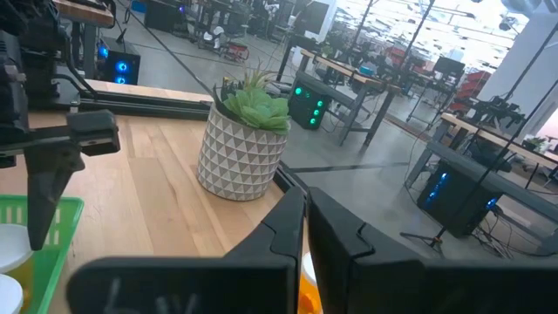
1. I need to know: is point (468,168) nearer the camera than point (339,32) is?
Yes.
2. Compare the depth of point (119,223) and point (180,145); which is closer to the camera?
Point (119,223).
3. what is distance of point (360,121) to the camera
About 13.6 ft.
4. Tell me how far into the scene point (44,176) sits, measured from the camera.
About 0.7 ft.
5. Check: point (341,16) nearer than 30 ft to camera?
Yes.
